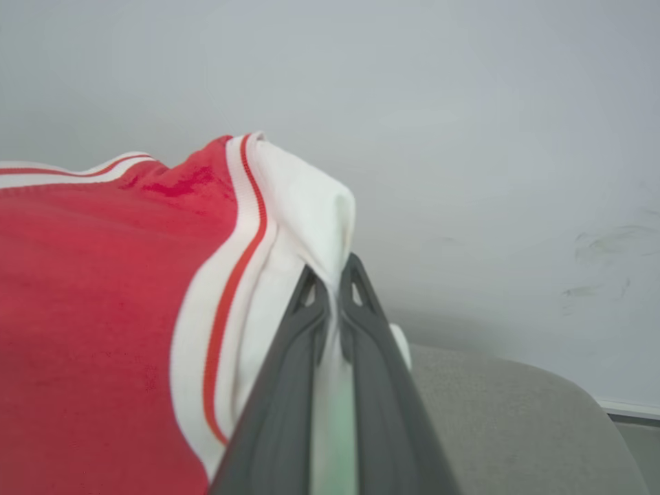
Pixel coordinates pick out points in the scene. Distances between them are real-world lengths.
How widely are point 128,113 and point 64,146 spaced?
113mm

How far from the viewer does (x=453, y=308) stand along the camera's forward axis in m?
0.528

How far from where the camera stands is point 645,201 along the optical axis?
1.238ft

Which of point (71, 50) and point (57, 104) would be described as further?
point (57, 104)

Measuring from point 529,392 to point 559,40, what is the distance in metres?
0.358

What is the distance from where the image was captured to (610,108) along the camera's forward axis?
0.319 metres

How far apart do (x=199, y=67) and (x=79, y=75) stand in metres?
0.139

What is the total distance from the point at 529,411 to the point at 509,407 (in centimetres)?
2.3

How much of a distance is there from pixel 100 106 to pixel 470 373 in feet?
1.698

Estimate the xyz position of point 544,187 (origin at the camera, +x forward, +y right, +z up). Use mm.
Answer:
(379, 245, 69)

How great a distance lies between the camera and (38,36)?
32.5cm

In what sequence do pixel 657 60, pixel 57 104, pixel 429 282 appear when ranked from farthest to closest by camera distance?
pixel 429 282 > pixel 57 104 > pixel 657 60

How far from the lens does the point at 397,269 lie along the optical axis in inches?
19.11

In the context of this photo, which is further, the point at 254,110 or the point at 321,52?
the point at 254,110

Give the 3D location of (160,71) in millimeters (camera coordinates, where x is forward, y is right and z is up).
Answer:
(339, -175, 182)

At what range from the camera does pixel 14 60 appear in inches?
13.53

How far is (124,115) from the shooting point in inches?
14.71

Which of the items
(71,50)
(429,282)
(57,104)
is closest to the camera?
(71,50)

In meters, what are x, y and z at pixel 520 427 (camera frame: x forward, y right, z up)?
(0.336, 0.194, -0.184)

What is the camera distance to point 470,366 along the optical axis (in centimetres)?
39.0

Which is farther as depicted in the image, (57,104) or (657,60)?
(57,104)

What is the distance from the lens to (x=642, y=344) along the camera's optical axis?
0.539 meters

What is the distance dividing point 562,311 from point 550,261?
0.382 feet
